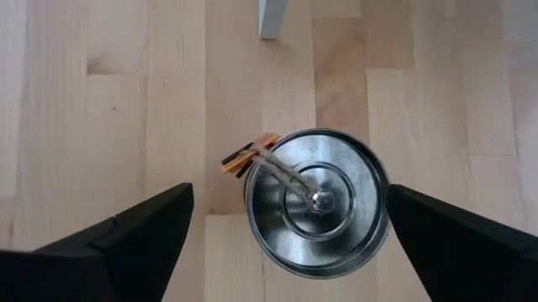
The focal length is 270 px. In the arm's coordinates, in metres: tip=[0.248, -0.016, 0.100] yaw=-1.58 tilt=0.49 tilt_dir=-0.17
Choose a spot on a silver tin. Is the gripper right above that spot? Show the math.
Silver tin: pixel (322, 244)
Spot straight below the gripper: (287, 194)
Offset right in the picture ≈ 0.017 m
Offset up in the picture ≈ -0.024 m
Picture right, in the arm's axes = (cos(yaw), sin(yaw)) = (cos(-1.58), sin(-1.58)) = (-0.009, -1.000)
Picture up, in the arm's axes = (-sin(yaw), cos(yaw)) = (1.000, -0.009)
Move = offset right * picture right + offset up * picture up = 0.017 * (-0.009, -1.000) + (-0.024) * (1.000, -0.009) = (-0.024, -0.017) m
Goal = tip + move = (0.248, -0.016) + (-0.024, -0.017) = (0.224, -0.033) m
Length of the move = sqrt((-0.024)^2 + (-0.017)^2) = 0.029 m
Lined up (within 0.02 m)? 0.029 >= 0.02, so no
